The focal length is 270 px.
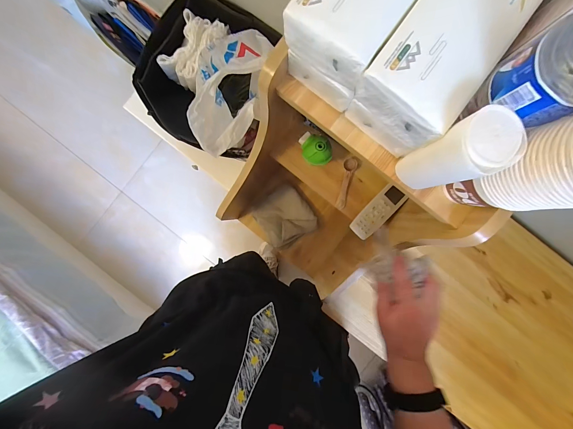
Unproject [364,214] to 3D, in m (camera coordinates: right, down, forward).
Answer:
(0.164, 0.000, 0.571)

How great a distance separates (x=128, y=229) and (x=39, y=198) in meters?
0.487

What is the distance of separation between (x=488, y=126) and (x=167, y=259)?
1.424m

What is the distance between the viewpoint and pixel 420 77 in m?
0.235

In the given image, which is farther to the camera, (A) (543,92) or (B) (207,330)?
(B) (207,330)

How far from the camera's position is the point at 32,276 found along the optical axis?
971 mm

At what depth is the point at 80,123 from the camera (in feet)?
4.333

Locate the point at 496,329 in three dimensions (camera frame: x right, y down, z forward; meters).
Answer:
(0.539, 0.296, 0.694)

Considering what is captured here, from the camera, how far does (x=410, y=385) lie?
389mm

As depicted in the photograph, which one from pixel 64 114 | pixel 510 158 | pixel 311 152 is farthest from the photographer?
pixel 64 114

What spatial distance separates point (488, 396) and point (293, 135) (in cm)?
82.0

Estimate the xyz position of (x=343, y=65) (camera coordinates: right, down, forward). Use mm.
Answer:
(54, -141, 256)

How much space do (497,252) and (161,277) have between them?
136.3 centimetres

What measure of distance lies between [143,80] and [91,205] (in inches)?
39.13

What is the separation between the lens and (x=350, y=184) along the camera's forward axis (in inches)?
23.46

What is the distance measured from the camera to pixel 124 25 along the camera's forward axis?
4.097 feet

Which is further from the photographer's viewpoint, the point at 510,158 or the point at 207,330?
the point at 207,330

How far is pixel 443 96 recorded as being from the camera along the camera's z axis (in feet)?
0.778

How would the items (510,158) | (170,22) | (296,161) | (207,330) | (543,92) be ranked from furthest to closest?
(170,22), (296,161), (207,330), (510,158), (543,92)

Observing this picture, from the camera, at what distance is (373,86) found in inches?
9.78

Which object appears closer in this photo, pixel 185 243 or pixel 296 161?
pixel 296 161

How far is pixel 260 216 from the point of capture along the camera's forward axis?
2.676ft
